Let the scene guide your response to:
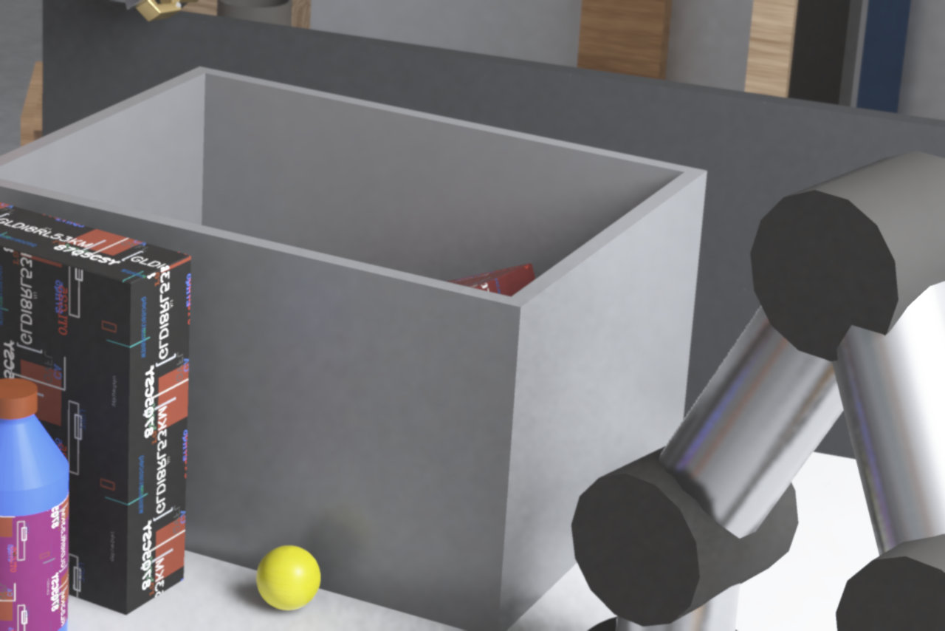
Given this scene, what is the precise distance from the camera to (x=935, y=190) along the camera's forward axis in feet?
4.65

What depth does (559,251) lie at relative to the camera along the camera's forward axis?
1905 mm

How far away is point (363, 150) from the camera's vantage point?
195.0cm

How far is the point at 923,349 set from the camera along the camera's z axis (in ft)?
4.52

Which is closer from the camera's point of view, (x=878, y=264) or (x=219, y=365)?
(x=878, y=264)

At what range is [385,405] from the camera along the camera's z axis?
5.443ft

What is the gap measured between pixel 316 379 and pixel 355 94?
2.356ft

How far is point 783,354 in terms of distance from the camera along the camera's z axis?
4.745 feet

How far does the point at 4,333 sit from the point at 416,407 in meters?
0.26

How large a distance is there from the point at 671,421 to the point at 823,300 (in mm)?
500

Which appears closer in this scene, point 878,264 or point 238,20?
point 878,264

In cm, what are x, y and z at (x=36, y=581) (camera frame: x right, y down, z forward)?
(-25.5, 15.5, 159.8)

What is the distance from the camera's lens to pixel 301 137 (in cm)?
196.9

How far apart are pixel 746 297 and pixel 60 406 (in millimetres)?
821

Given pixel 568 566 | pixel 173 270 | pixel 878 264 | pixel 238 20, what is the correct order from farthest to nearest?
1. pixel 238 20
2. pixel 568 566
3. pixel 173 270
4. pixel 878 264

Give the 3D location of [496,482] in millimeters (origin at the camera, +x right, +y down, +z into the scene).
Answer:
(14, 101, 1641)

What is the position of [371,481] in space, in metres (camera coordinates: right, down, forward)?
(-0.062, 0.102, 1.681)

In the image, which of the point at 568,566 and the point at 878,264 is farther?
the point at 568,566

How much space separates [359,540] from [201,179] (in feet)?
1.37

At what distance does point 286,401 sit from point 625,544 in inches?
10.47

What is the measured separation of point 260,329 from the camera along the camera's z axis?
168.2cm

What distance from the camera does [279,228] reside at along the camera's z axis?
2002 mm

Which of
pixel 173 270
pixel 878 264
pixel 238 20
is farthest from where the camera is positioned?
pixel 238 20
